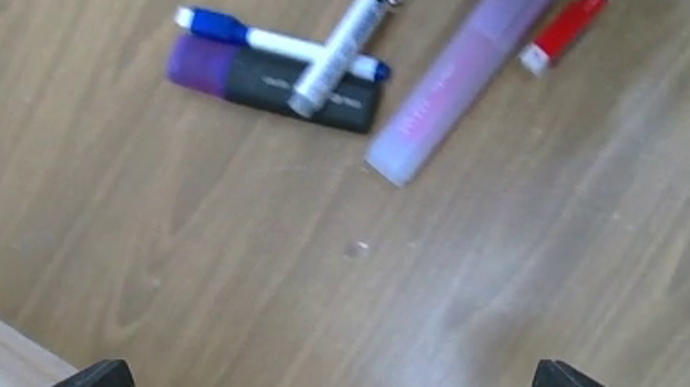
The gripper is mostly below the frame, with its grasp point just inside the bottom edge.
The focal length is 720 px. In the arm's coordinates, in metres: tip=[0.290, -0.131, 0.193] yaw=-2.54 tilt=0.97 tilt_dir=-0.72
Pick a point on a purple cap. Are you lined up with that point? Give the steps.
Purple cap: at (199, 61)
Going straight down, the gripper lands at: (483, 348)
Gap right in the image ≈ -0.131 m
Gap up in the image ≈ 0.137 m
Image right, in the arm's axes = (cos(yaw), sin(yaw)) = (cos(-2.54), sin(-2.54)) = (-0.824, -0.566)
Image up, in the arm's axes = (-sin(yaw), cos(yaw)) = (0.566, -0.824)
Move = gap right * image right + gap up * image up = -0.131 * (-0.824, -0.566) + 0.137 * (0.566, -0.824) = (0.185, -0.039) m
Target = tip + move = (0.290, -0.131) + (0.185, -0.039) = (0.475, -0.170) m
Length of the move = sqrt(0.185^2 + (-0.039)^2) = 0.189 m
Lined up (within 0.02 m)? 0.189 >= 0.02, so no
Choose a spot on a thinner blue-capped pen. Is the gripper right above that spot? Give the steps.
Thinner blue-capped pen: at (211, 24)
Going straight down, the gripper lands at: (483, 348)
Gap right in the image ≈ -0.125 m
Gap up in the image ≈ 0.155 m
Image right, in the arm's axes = (cos(yaw), sin(yaw)) = (cos(-2.54), sin(-2.54)) = (-0.824, -0.566)
Image up, in the arm's axes = (-sin(yaw), cos(yaw)) = (0.566, -0.824)
Move = gap right * image right + gap up * image up = -0.125 * (-0.824, -0.566) + 0.155 * (0.566, -0.824) = (0.191, -0.057) m
Target = tip + move = (0.290, -0.131) + (0.191, -0.057) = (0.481, -0.188) m
Length of the move = sqrt(0.191^2 + (-0.057)^2) = 0.199 m
Lined up (within 0.02 m)? 0.199 >= 0.02, so no
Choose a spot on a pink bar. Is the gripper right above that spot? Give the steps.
Pink bar: at (516, 0)
Going straight down, the gripper lands at: (483, 348)
Gap right in the image ≈ 0.020 m
Gap up in the image ≈ 0.145 m
Image right, in the arm's axes = (cos(yaw), sin(yaw)) = (cos(-2.54), sin(-2.54)) = (-0.824, -0.566)
Image up, in the arm's axes = (-sin(yaw), cos(yaw)) = (0.566, -0.824)
Move = gap right * image right + gap up * image up = 0.020 * (-0.824, -0.566) + 0.145 * (0.566, -0.824) = (0.066, -0.131) m
Target = tip + move = (0.290, -0.131) + (0.066, -0.131) = (0.356, -0.262) m
Length of the move = sqrt(0.066^2 + (-0.131)^2) = 0.147 m
Lined up (within 0.02 m)? 0.147 >= 0.02, so no
